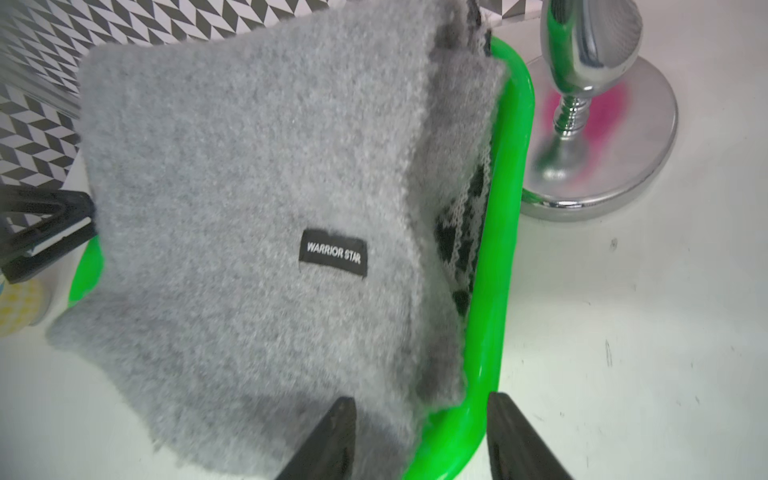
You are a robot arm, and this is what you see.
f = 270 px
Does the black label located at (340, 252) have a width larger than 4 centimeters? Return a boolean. False
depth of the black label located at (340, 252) 14.2 centimeters
